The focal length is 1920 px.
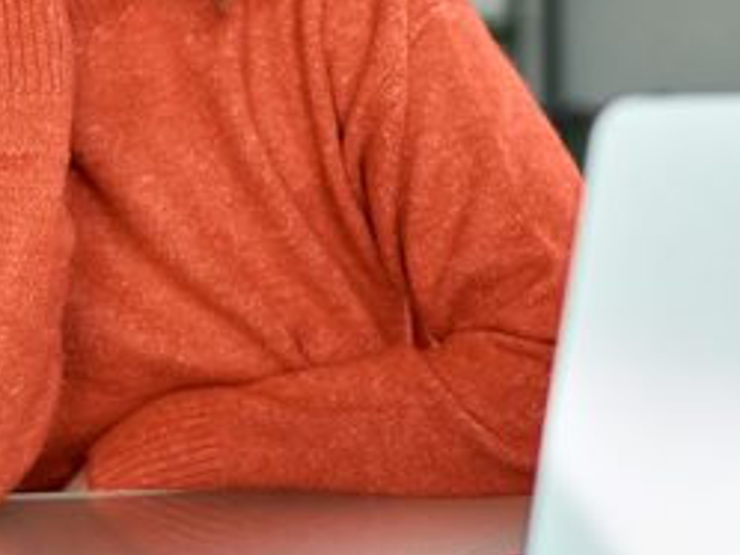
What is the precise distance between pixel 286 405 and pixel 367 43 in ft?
0.87

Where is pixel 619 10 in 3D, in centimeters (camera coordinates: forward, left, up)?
(451, -57, 61)

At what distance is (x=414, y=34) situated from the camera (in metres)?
1.26

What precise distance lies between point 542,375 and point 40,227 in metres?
0.30

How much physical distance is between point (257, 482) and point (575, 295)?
53 centimetres

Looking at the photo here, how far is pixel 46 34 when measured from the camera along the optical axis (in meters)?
1.11

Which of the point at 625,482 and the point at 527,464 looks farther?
the point at 527,464

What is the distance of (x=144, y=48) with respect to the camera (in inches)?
50.7

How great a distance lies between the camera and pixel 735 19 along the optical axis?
401cm

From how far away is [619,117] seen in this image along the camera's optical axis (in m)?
0.54

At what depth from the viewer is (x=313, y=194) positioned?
1.30m

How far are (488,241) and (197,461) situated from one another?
24 cm

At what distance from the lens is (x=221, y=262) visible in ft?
4.22

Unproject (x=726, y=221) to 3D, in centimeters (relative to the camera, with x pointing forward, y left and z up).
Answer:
(58, -10, 2)

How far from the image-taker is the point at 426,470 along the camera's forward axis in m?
1.08

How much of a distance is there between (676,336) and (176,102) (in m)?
0.75

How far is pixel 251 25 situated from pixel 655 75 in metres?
3.19

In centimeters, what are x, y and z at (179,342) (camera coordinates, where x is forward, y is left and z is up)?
(127, 12, -4)

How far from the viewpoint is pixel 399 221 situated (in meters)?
1.26
